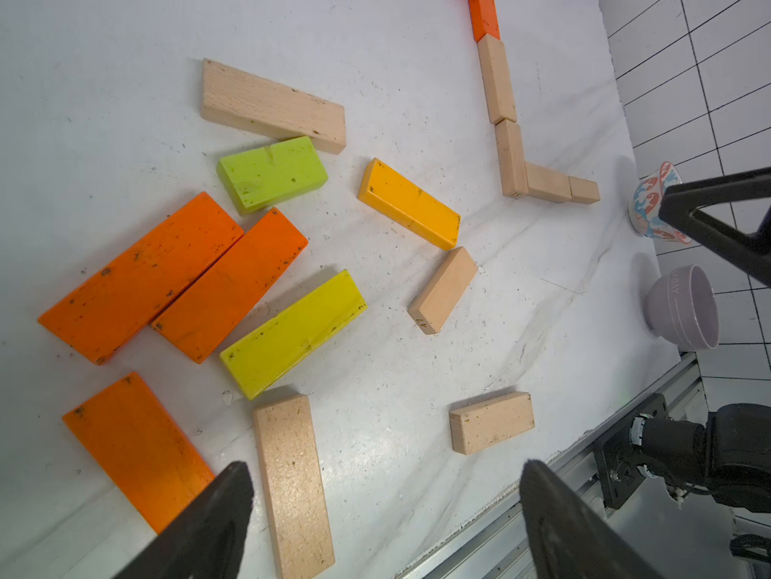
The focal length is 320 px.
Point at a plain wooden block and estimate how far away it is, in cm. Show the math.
Pixel: (293, 481)
Endpoints: (263, 489), (322, 479)
Apparent size = √((322 - 263)² + (489 - 479)²) = 60 px
Real size ≈ 3.2 cm
Depth = focal length × real size / apparent size = 320 × 3.2 / 60 = 17.1 cm
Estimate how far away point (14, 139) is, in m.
0.15
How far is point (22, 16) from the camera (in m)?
0.15
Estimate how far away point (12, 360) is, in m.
0.14
